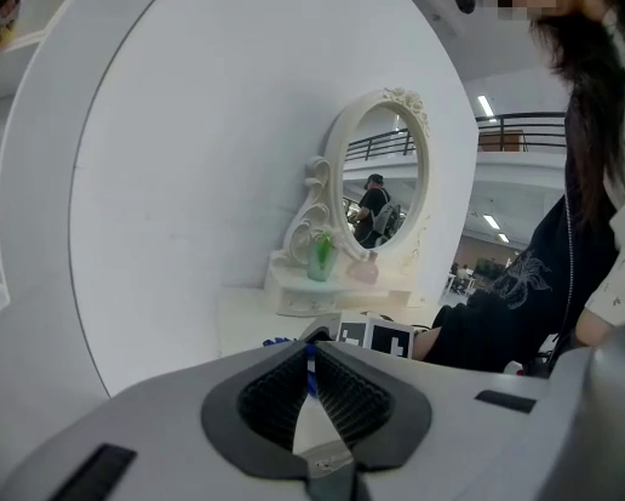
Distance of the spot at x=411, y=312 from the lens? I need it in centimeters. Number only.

65.9

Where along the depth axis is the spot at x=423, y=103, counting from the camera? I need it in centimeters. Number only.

57.9

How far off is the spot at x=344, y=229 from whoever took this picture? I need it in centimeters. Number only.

57.3

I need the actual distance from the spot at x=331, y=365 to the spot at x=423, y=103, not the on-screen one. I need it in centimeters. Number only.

96.7

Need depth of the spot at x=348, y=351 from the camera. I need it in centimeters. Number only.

9.2

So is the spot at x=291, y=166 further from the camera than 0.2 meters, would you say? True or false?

True

